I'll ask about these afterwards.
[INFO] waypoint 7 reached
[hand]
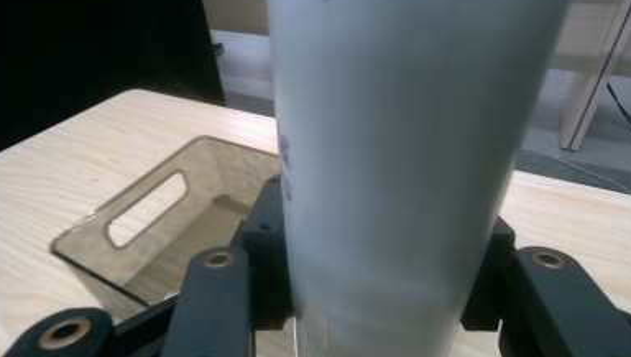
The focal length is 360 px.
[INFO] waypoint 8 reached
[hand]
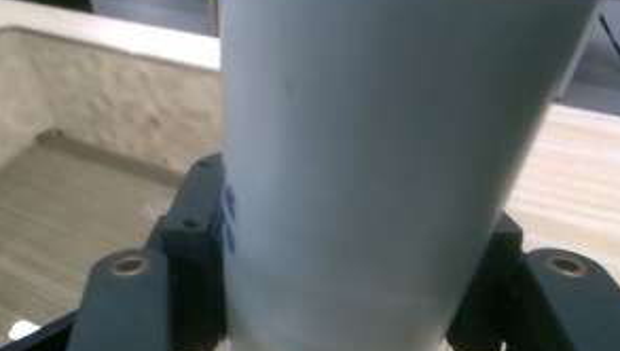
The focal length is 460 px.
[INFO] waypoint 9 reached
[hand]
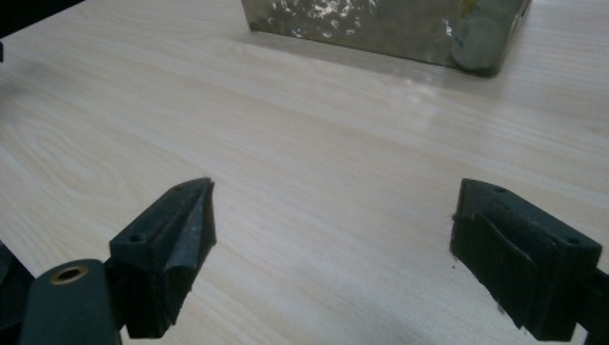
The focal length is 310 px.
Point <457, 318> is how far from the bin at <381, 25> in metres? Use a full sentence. The 3D distance between the bin at <381, 25> and point <457, 318> comes to 0.222 m.
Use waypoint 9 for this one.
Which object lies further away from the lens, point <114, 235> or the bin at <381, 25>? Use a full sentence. For point <114, 235> versus the bin at <381, 25>, the deeper object is the bin at <381, 25>.
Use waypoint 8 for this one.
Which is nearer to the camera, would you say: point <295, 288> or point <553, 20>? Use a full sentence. Out of point <295, 288> and point <553, 20>, closest to the camera is point <553, 20>.
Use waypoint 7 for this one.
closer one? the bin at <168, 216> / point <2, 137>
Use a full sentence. Between the bin at <168, 216> and point <2, 137>, the one more in the foreground is the bin at <168, 216>.
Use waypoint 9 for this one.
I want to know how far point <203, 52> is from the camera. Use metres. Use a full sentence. Seen from the camera, point <203, 52> lies at a depth of 0.334 m.
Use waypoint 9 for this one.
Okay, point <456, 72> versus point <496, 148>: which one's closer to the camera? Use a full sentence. Looking at point <456, 72> and point <496, 148>, what sits nearer the lens is point <496, 148>.
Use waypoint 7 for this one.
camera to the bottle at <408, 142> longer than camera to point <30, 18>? nope
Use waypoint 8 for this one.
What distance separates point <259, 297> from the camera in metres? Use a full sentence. Measured from the camera, point <259, 297> is 0.067 m away.
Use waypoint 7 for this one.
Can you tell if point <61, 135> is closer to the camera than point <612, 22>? yep
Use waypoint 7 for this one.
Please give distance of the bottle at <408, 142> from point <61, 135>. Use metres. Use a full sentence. As the crow flies, the bottle at <408, 142> to point <61, 135> is 0.619 m.
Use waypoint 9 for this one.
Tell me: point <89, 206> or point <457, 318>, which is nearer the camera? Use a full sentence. Looking at point <89, 206> and point <457, 318>, what sits nearer the lens is point <457, 318>.
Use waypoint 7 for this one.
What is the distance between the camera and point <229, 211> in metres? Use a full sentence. The z-distance from the camera to point <229, 211> is 0.370 m.
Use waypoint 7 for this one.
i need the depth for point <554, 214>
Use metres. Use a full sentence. Point <554, 214> has a depth from the camera of 0.328 m.
